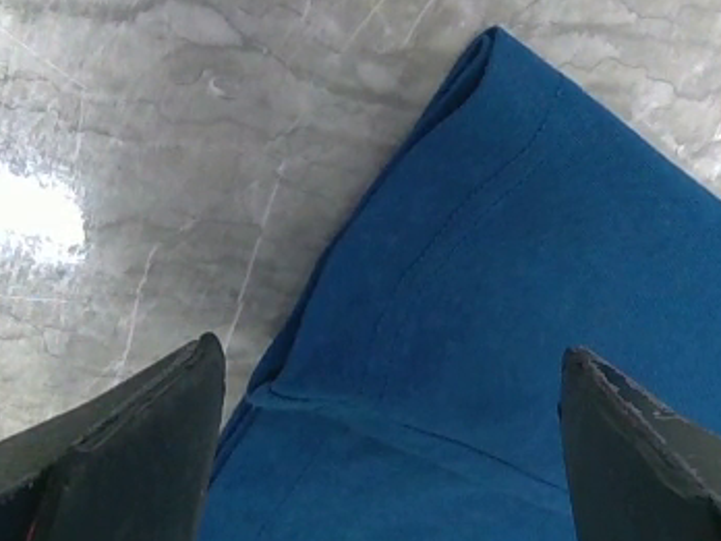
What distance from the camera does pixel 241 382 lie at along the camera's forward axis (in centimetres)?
20.7

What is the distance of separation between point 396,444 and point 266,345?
1.73 inches

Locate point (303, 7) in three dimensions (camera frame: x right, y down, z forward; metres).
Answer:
(-0.012, -0.057, 0.175)

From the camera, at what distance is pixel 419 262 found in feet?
0.65

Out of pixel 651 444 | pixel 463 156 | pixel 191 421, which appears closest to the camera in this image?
pixel 651 444

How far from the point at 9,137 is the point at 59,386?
0.198 feet

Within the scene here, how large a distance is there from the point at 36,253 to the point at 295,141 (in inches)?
2.46

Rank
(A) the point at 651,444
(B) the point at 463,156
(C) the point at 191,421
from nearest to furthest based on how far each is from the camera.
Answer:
(A) the point at 651,444 < (C) the point at 191,421 < (B) the point at 463,156

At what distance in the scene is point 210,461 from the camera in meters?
0.15

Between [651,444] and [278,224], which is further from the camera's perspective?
[278,224]

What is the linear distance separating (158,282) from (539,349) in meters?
0.10

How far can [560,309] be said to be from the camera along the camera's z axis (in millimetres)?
213

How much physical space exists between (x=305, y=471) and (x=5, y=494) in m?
0.14

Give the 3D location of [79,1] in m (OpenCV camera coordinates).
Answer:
(-0.056, -0.054, 0.167)

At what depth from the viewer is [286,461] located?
215mm

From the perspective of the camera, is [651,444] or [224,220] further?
[224,220]

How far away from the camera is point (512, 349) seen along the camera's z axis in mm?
214

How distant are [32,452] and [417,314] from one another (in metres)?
0.12

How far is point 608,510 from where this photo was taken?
0.11 metres

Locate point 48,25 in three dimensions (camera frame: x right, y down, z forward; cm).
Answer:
(-6.3, -4.9, 16.7)

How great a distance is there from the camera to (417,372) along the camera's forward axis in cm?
20.6

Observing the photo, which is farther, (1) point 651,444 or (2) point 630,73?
(2) point 630,73

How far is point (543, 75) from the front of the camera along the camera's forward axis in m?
0.18
